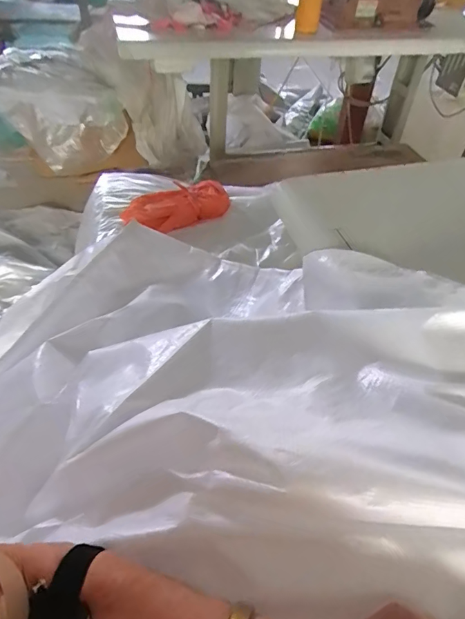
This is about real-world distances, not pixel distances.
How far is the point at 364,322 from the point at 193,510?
230mm

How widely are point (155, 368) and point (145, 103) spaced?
1498mm

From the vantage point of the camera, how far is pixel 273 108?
2122 mm

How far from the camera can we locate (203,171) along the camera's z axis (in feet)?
3.90

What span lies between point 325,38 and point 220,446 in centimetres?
133.5

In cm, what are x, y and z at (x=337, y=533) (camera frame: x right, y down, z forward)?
(7.0, 15.0, 28.6)

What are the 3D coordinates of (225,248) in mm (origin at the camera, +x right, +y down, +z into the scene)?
(-15, -133, 922)

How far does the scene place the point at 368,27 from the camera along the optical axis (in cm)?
123.5

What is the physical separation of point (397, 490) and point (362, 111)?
1938mm

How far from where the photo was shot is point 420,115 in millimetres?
1591

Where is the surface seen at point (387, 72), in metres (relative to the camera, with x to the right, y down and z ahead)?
(0.707, -1.082, 1.951)

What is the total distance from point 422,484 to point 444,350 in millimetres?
141

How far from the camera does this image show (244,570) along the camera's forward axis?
29.8cm

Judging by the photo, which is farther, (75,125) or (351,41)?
(75,125)

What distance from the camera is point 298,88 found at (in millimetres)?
2428

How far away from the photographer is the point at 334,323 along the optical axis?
0.43 meters

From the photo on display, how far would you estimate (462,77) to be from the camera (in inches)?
52.96

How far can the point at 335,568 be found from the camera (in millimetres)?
283

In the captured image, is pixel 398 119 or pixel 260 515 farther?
pixel 398 119

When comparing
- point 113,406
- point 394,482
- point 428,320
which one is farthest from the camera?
point 113,406

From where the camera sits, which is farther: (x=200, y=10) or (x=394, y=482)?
(x=200, y=10)

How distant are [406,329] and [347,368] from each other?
64mm

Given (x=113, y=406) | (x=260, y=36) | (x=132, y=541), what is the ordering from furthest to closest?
(x=260, y=36), (x=113, y=406), (x=132, y=541)
